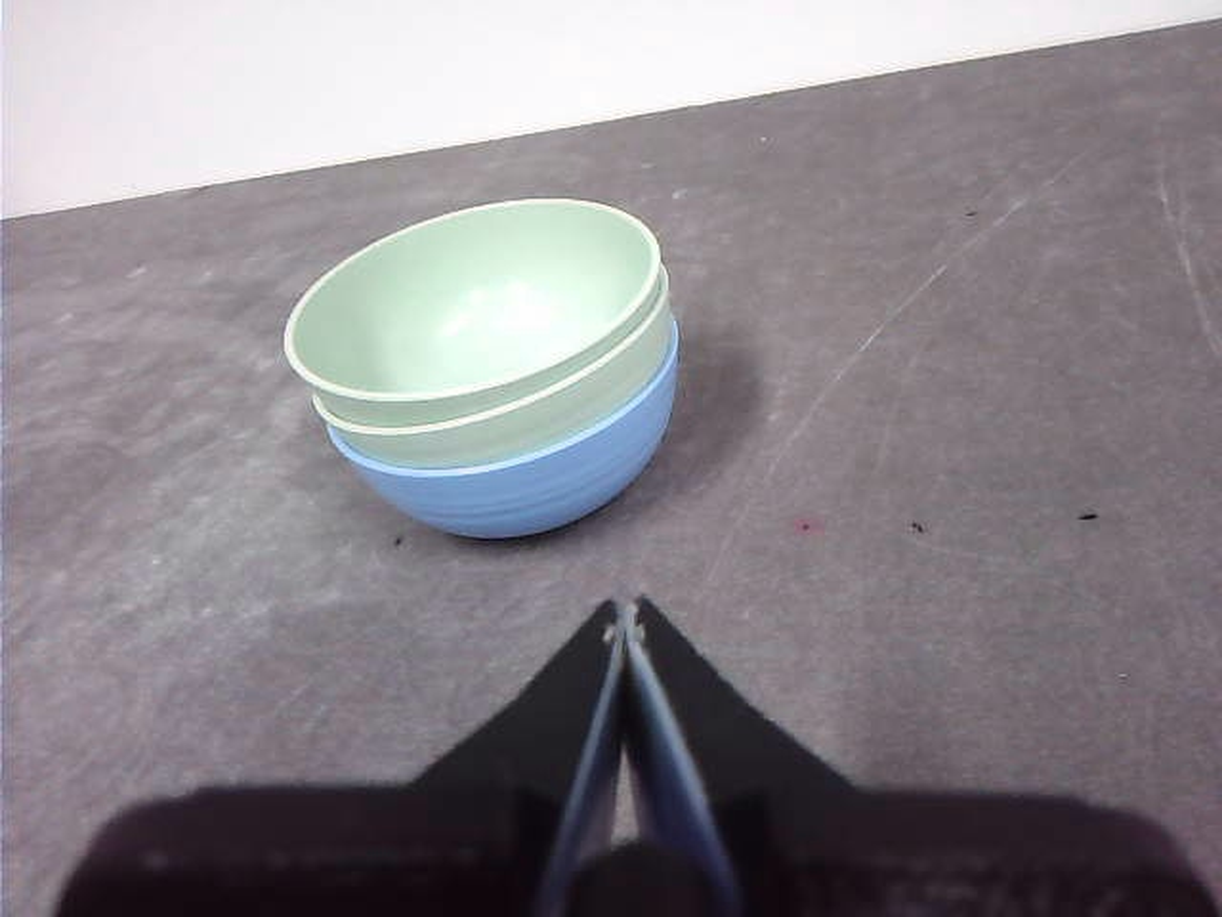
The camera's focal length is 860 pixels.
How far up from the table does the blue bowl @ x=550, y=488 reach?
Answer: Approximately 53 millimetres
